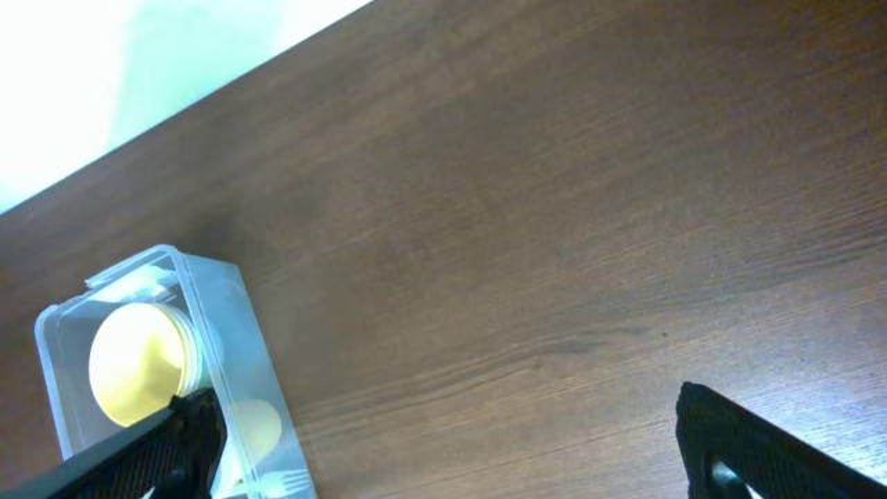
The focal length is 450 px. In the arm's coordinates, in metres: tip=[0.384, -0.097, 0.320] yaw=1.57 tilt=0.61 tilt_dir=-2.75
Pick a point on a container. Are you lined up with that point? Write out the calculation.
Container: at (221, 345)
Spot straight below the gripper: (533, 330)
Offset right in the picture ≈ -0.279 m
Offset up in the picture ≈ -0.017 m
Picture right, in the arm's axes = (cos(yaw), sin(yaw)) = (cos(1.57), sin(1.57)) = (0.001, 1.000)
Picture up, in the arm's axes = (-sin(yaw), cos(yaw)) = (-1.000, 0.001)
Move = offset right × picture right + offset up × picture up = -0.279 × (0.001, 1.000) + (-0.017) × (-1.000, 0.001) = (0.017, -0.279) m
Target = tip + move = (0.384, -0.097) + (0.017, -0.279) = (0.401, -0.376) m
Length of the move = √(0.017² + (-0.279)²) = 0.280 m
Lined up (within 0.02 m)? 0.280 ≥ 0.02, so no
